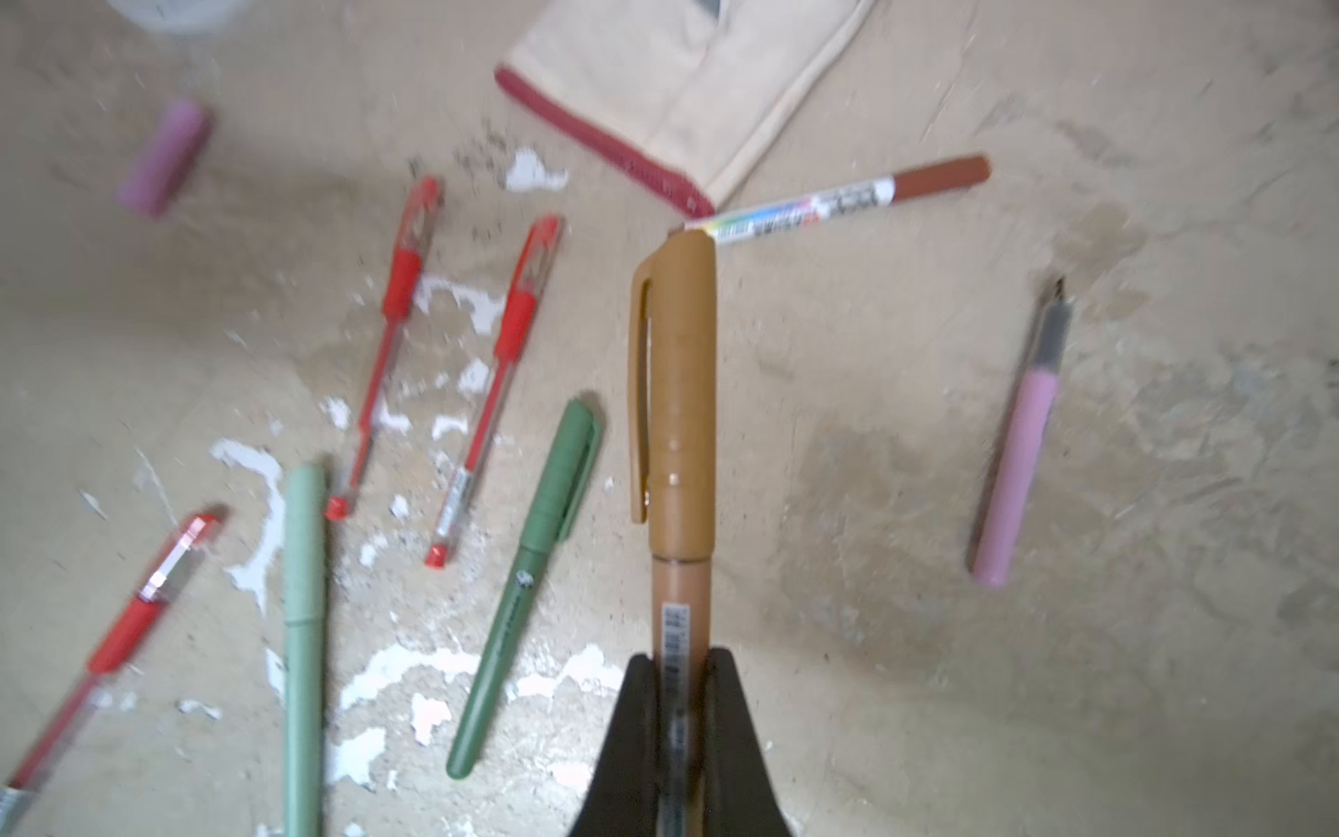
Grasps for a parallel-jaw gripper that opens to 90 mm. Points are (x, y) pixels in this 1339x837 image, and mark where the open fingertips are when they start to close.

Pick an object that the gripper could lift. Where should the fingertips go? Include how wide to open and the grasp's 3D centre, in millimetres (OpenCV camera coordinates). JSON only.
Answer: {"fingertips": [[490, 561], [568, 592]], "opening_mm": 34, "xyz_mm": [-55, 60, 186]}

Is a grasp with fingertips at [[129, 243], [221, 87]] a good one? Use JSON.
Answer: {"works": true}

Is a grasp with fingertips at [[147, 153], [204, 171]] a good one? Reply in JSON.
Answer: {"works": true}

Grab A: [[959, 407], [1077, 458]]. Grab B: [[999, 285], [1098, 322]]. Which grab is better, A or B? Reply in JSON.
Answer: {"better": "A", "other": "off_balance"}

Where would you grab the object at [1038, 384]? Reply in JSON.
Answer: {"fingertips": [[978, 406], [1064, 437]]}

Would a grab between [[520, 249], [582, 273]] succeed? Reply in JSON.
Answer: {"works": false, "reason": "off_balance"}

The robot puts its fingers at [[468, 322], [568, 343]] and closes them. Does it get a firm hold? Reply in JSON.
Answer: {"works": true}

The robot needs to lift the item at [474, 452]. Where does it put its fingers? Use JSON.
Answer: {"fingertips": [[466, 341], [555, 368]]}

